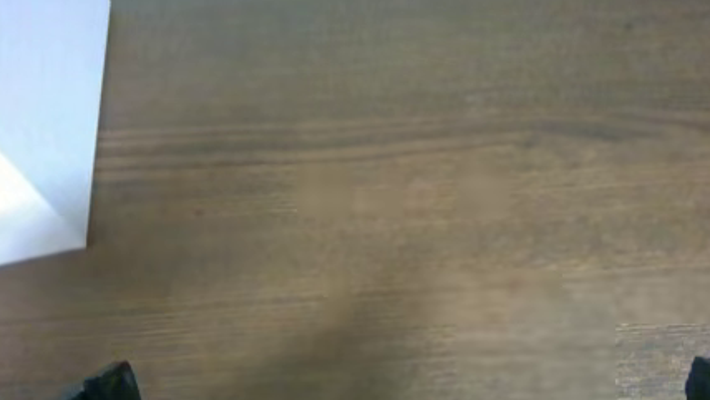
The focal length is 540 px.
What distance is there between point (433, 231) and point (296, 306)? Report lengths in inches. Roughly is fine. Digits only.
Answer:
3
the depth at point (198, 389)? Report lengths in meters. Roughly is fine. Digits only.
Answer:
0.21
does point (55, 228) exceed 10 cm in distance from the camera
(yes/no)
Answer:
yes
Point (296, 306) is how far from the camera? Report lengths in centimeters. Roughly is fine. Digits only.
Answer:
22
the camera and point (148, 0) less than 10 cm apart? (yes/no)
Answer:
no
